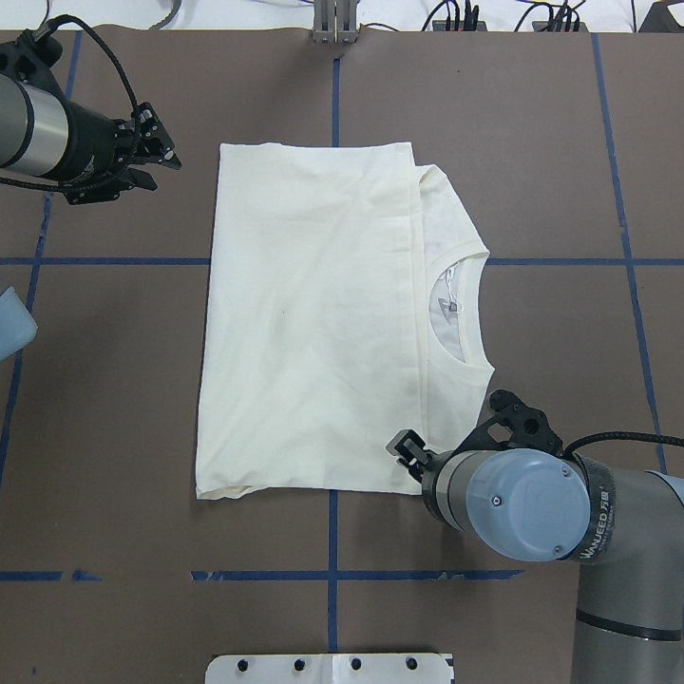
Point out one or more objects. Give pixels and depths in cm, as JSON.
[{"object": "grey aluminium frame post", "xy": [334, 21], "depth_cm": 99.4}]
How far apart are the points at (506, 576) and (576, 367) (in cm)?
27.6
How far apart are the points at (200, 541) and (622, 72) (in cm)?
91.0
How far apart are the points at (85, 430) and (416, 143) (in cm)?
59.9
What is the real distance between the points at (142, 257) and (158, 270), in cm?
2.9
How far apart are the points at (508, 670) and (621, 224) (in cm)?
59.6
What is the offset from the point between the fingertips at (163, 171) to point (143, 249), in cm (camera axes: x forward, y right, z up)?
13.6, -6.5, -7.1
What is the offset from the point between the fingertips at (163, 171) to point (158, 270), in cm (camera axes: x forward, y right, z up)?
12.8, -4.4, -10.0
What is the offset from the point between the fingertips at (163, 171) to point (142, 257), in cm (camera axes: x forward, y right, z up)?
13.3, -6.6, -8.3
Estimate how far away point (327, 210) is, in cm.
90.4
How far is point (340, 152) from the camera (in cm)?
95.2
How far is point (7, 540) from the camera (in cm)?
76.4
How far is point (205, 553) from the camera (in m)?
0.763
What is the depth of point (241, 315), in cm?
85.4
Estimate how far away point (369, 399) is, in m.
0.822
